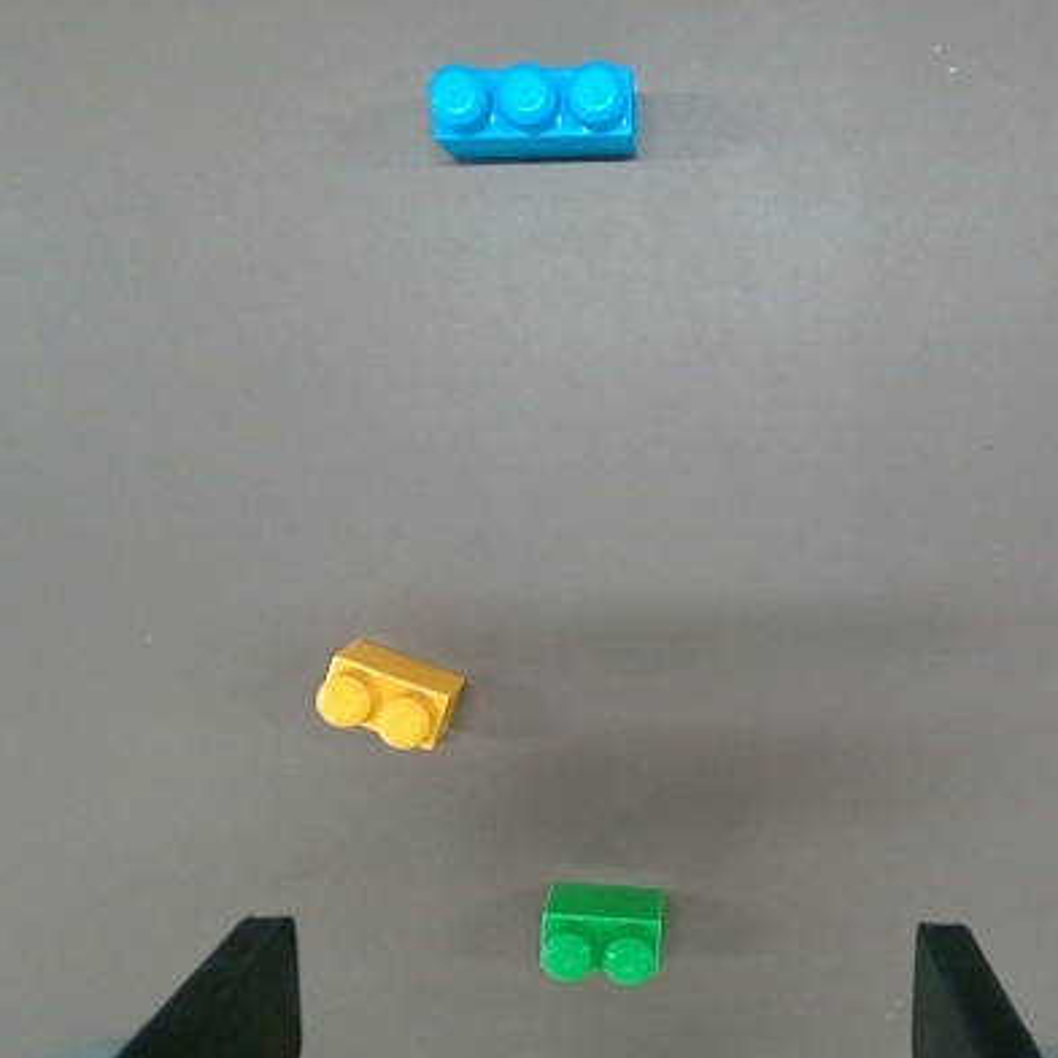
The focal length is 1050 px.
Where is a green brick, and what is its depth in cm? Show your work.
Pixel: (605, 929)
Edge pixels: (540, 930), (662, 936)
Apparent span = sqrt((662 - 540)**2 + (936 - 930)**2) = 122 px
Physical span ~ 6.3 cm
Distance = focal length * physical span / apparent span = 1050 * 6.3 / 122 = 54.2 cm
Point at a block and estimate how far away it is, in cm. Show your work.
Pixel: (516, 114)
Edge pixels: (430, 114), (632, 108)
Apparent span = sqrt((632 - 430)**2 + (114 - 108)**2) = 202 px
Physical span ~ 9.2 cm
Distance = focal length * physical span / apparent span = 1050 * 9.2 / 202 = 47.8 cm
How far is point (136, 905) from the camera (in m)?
0.58
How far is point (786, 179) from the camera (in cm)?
52.5
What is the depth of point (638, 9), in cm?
51.3
